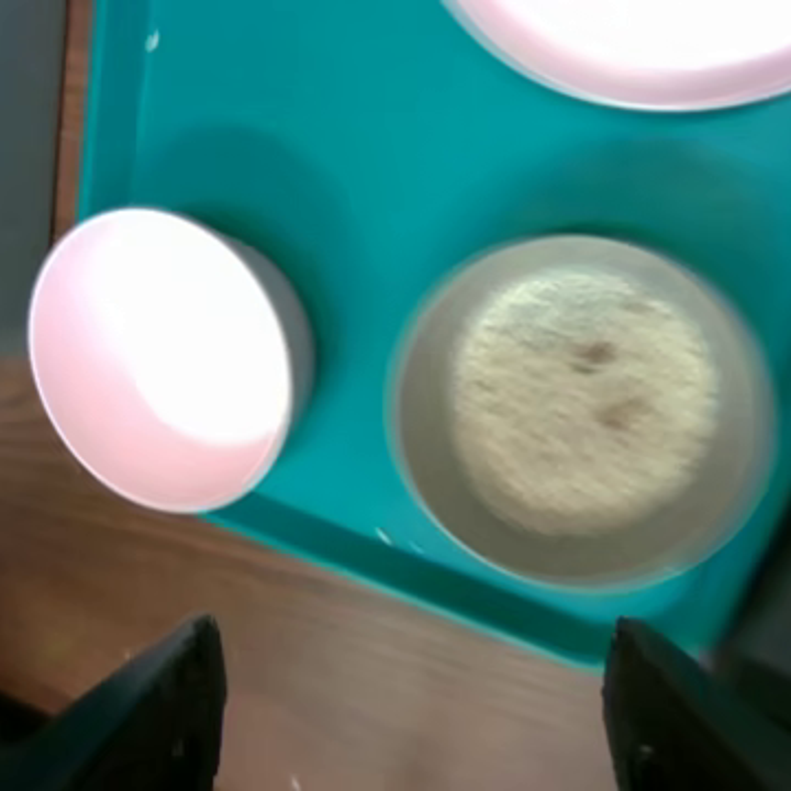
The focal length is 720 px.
- Relative to my fingertips, how far to the side is the bowl at pixel (170, 348)?
A. right: 10.4 cm B. left: 10.4 cm
- B. left: 10.4 cm
- How much does the wrist need to advance for the fingertips to be even with the bowl at pixel (170, 348)?
A. 5.2 cm B. 21.2 cm C. 10.5 cm
- B. 21.2 cm
